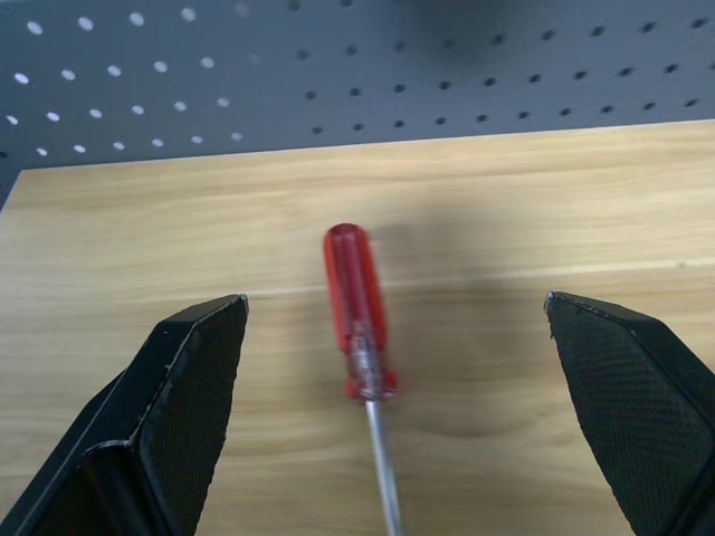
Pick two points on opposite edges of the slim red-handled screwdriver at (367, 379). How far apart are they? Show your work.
True span ≈ 2.0 cm
Opposite edges: (347, 384), (393, 375)
Span in pixels = √((393 - 347)² + (384 - 375)²) = 47 px
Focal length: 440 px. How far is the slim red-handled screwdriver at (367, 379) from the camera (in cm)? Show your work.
Depth = focal length × true span / span in pixels = 440 × 2.0 / 47 = 18.7 cm
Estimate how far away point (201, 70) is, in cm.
23.8
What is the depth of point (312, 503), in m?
0.16
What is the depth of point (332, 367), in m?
0.19
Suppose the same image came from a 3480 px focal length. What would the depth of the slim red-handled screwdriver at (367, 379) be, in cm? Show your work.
Depth = focal length × true span / span in pixels = 3480 × 2.0 / 47 = 148.1 cm
